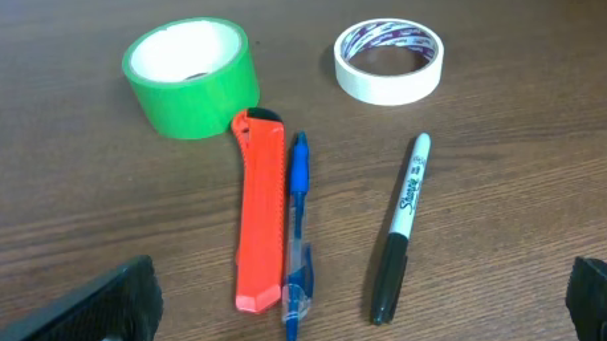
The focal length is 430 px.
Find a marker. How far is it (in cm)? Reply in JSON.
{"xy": [392, 262], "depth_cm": 23.7}
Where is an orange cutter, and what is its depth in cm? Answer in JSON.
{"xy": [257, 124], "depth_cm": 30.7}
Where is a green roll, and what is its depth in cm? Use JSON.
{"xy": [187, 64], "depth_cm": 36.5}
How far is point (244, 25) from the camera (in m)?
0.434
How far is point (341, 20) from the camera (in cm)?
43.7
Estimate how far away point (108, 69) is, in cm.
38.6
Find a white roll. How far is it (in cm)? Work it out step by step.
Pixel: (399, 89)
Edge pixels: (335, 62), (441, 62)
Size in pixels = 441 - 335 = 106 px
Physical size ≈ 8.5 cm
Depth = focal length * physical size / size in pixels = 430 * 8.5 / 106 = 34.5 cm
